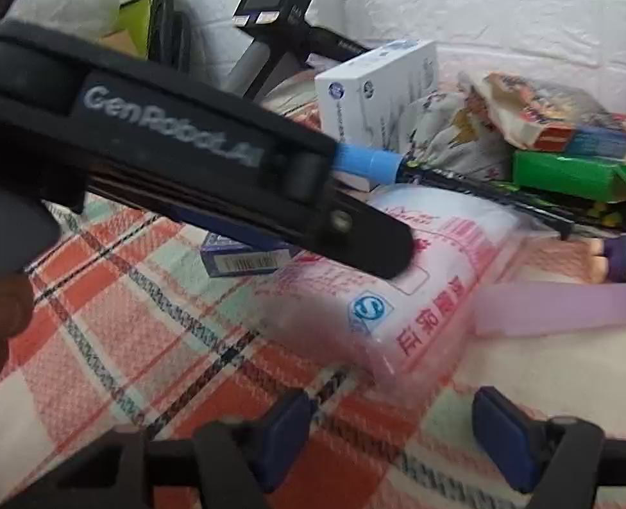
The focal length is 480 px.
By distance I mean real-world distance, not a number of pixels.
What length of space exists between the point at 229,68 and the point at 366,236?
704 mm

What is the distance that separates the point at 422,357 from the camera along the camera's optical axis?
6.21 inches

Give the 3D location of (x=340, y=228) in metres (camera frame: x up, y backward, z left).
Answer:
(0.006, -0.116, -0.007)

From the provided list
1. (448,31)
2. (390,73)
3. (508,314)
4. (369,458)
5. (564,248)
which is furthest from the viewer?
(448,31)

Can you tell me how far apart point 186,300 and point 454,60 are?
1.310ft

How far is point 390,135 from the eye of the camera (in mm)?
288

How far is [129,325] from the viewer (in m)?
0.230

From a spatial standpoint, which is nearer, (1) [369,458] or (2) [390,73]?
(1) [369,458]

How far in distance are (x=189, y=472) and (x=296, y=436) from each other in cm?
4.0

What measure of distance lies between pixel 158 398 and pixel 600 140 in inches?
9.80

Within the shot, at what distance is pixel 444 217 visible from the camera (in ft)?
0.637

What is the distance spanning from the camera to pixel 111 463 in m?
0.080

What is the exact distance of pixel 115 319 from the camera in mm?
236

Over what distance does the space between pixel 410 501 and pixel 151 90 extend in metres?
0.128

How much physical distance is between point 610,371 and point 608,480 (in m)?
0.088

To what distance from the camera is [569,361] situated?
0.156 metres

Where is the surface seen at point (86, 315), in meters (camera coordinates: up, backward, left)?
(-0.031, -0.244, 0.127)

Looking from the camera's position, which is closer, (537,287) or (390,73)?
(537,287)

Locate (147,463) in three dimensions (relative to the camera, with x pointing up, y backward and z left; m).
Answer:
(-0.038, -0.080, 0.033)

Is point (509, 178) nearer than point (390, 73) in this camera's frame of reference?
Yes

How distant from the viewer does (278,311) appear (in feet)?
0.611

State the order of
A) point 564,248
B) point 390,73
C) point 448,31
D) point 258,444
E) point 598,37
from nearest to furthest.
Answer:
1. point 258,444
2. point 564,248
3. point 390,73
4. point 598,37
5. point 448,31

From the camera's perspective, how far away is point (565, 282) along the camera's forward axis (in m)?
0.192
